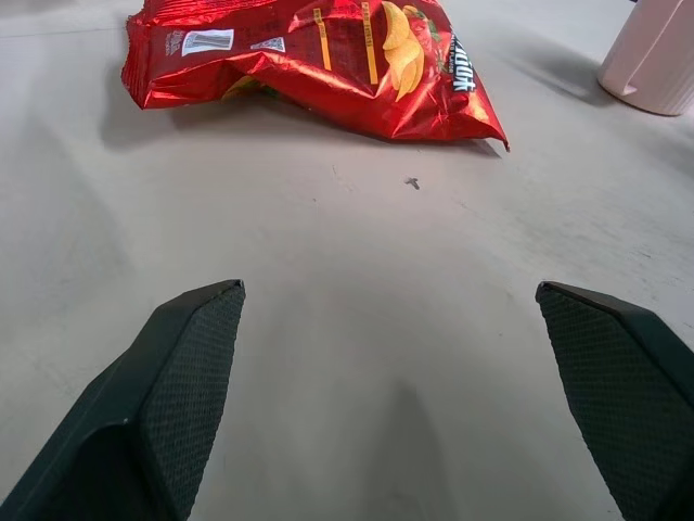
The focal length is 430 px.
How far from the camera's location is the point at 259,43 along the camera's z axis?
0.613ft

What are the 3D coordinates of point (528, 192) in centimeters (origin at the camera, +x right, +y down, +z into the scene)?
(8.0, -3.0, 18.9)

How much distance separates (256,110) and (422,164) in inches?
3.25

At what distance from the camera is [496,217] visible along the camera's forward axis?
17.4cm

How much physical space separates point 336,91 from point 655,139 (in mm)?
186

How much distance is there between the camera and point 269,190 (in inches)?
6.60

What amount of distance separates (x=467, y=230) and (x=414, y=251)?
0.088 ft

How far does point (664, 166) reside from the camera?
222 mm

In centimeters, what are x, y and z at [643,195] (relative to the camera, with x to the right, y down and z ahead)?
(14.1, -3.1, 20.1)

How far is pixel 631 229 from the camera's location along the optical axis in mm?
181

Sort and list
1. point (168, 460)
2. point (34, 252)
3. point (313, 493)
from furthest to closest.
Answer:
1. point (34, 252)
2. point (313, 493)
3. point (168, 460)

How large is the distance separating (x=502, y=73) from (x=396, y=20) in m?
0.10

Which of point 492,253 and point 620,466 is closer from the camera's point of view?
point 620,466

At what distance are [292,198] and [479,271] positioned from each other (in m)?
0.07

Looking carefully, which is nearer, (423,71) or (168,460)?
(168,460)

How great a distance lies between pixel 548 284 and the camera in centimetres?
9.9

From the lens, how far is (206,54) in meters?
0.18

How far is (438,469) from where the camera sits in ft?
0.34

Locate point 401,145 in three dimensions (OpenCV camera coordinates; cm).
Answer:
(2.6, -5.4, 20.1)

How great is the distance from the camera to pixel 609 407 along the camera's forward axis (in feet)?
0.24

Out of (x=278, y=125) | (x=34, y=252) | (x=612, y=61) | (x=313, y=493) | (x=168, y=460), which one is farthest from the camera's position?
(x=612, y=61)

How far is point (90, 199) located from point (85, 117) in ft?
0.18

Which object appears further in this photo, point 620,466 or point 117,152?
point 117,152
